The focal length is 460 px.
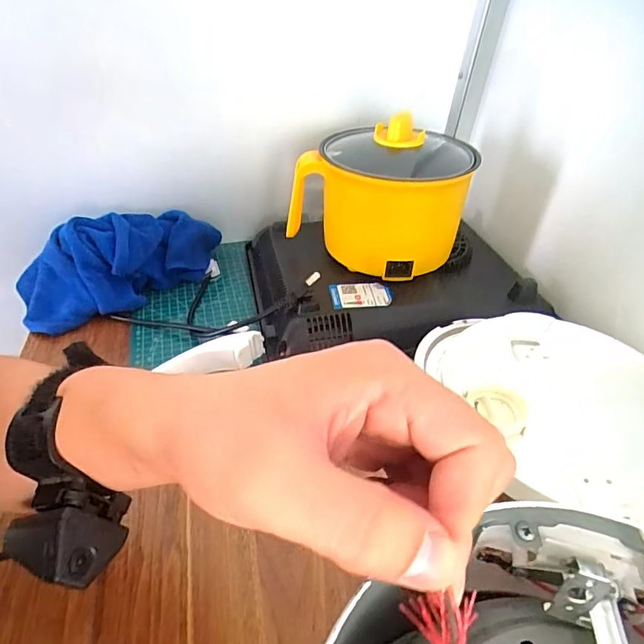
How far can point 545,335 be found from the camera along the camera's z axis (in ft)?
1.502

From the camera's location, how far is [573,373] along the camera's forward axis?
0.418 m

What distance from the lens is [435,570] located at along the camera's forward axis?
12.7 cm

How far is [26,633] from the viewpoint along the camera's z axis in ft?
0.974

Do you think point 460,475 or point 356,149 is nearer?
point 460,475

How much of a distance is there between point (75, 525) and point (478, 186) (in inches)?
26.31

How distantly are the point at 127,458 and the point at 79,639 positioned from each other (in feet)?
0.619

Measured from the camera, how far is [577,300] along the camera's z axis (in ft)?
1.710

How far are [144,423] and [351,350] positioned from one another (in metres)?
0.085

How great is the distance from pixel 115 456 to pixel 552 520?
0.196 m

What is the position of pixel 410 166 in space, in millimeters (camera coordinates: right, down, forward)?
(103, -182, 535)

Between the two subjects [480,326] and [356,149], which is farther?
[356,149]

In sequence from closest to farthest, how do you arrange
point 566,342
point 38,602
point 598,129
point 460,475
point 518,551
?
1. point 460,475
2. point 518,551
3. point 38,602
4. point 566,342
5. point 598,129

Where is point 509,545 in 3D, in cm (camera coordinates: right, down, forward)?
(9.0, 10.7, 22.0)

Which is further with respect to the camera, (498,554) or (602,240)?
(602,240)

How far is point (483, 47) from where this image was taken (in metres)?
0.590

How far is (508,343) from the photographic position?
45.7 centimetres

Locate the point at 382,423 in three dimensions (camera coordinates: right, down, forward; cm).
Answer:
(2.0, 3.3, 15.0)

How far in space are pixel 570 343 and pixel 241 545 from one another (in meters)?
0.347

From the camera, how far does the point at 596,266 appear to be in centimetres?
49.6

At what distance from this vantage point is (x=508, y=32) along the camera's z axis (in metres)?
0.556

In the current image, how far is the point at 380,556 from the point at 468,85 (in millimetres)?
654

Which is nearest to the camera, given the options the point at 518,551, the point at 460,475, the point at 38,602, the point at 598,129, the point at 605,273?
the point at 460,475
